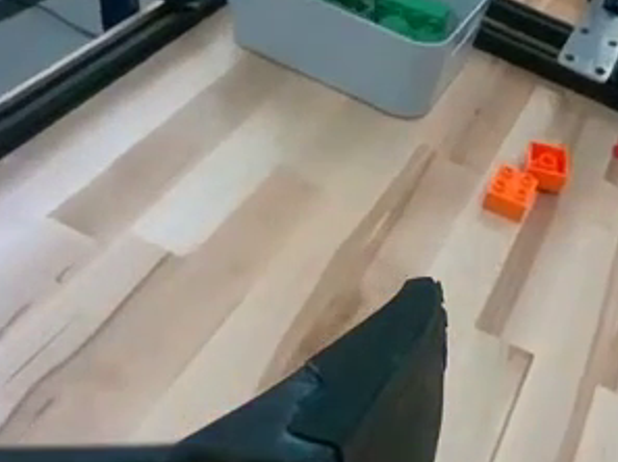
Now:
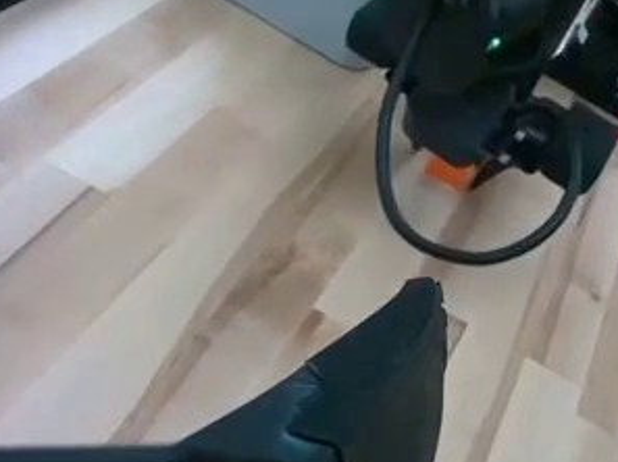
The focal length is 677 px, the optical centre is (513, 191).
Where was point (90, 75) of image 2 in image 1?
[164, 150]
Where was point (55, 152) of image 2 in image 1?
[136, 224]
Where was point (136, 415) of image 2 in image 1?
out of view
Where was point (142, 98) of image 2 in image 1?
[211, 166]
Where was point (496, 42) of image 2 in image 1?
moved
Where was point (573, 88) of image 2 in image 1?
out of view
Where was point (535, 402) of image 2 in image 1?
[611, 431]
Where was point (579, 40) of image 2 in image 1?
out of view
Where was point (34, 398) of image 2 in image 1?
hidden
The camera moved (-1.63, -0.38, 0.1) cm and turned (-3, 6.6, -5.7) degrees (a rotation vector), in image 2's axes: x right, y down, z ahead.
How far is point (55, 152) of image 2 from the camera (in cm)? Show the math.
In image 1: (136, 224)
Lens distortion: too large to triangulate
Depth: about 38.8 cm
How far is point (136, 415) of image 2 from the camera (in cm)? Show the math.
In image 1: out of view, so can't triangulate
Depth: about 32.6 cm
